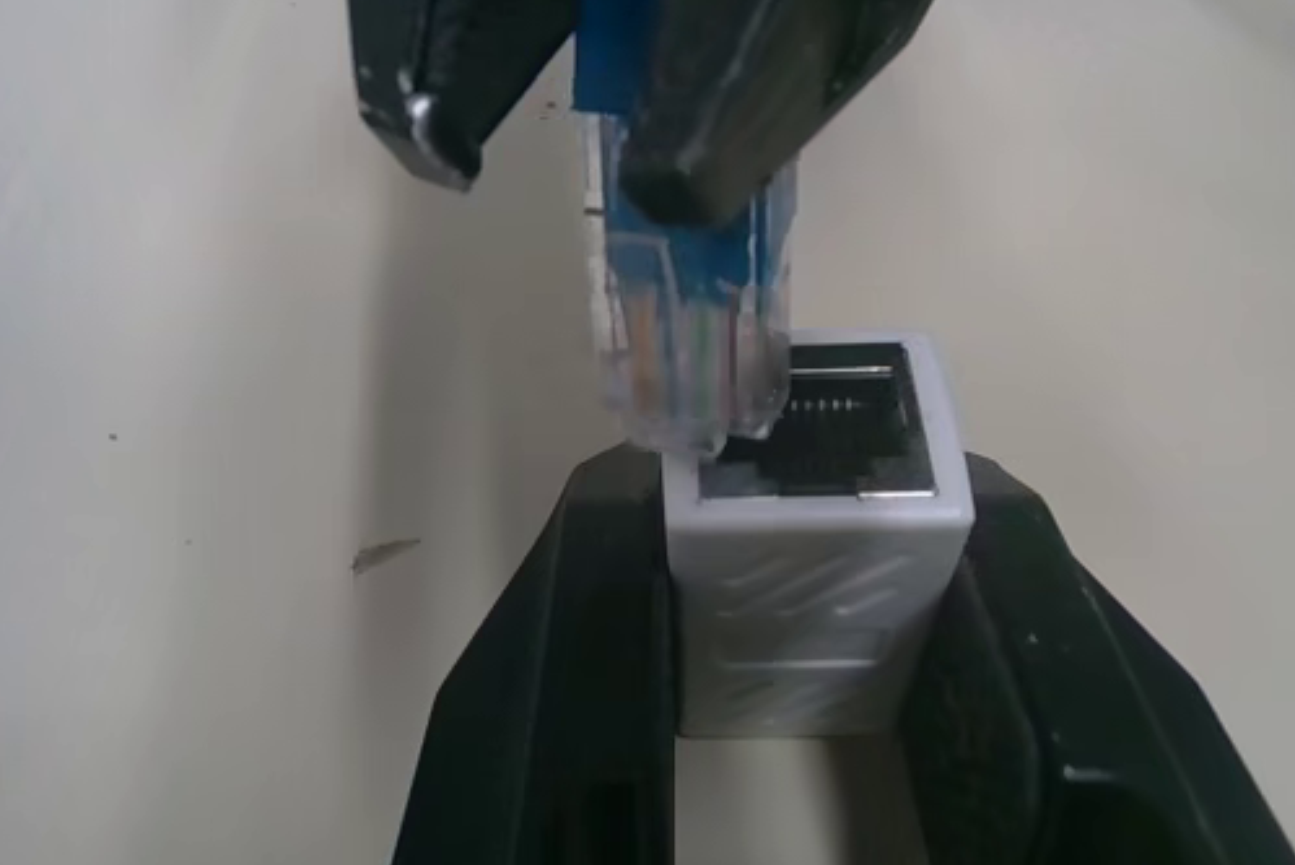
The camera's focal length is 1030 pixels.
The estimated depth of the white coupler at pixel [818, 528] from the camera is 6.8 cm.
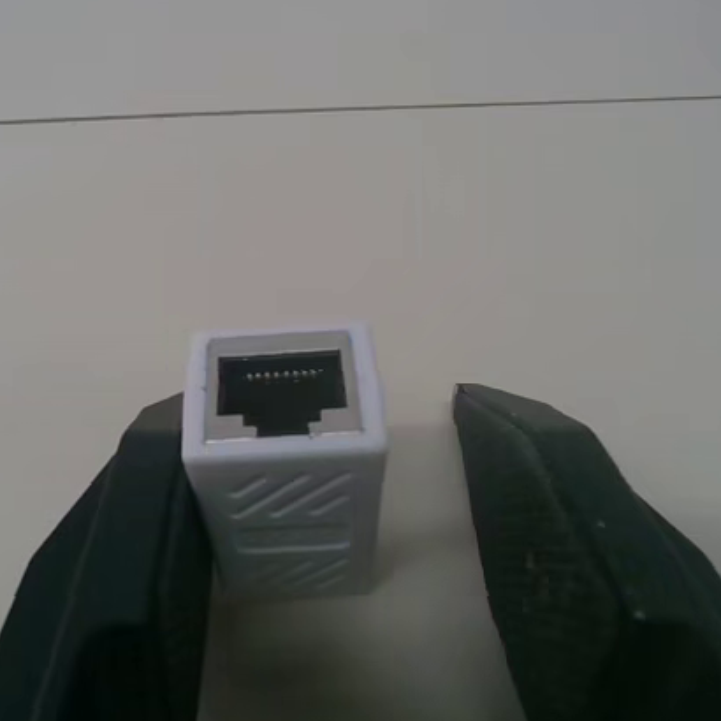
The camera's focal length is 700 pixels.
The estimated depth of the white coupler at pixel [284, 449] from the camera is 7.2 cm.
